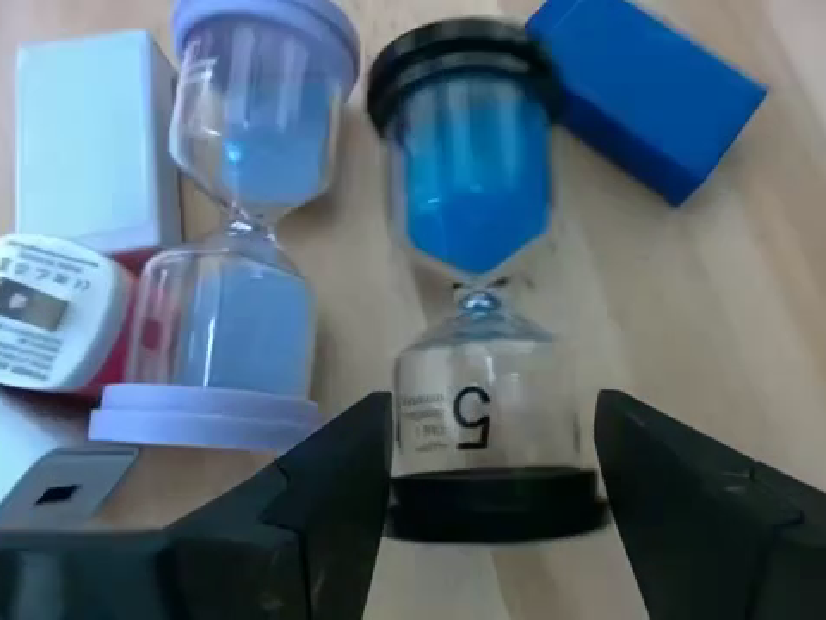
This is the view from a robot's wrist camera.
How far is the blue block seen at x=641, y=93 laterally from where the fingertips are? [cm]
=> Something like 3.9 cm to the right.
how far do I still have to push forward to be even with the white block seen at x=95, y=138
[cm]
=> 4.3 cm forward.
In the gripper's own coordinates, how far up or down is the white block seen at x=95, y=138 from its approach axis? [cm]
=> Shift 5.0 cm up.
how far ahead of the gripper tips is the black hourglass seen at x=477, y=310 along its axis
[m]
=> 0.010 m.
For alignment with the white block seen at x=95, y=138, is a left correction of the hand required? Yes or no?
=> yes
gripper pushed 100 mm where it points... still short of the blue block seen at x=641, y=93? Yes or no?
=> no
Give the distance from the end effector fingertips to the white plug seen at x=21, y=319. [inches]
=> About 3.6 in straight-line.
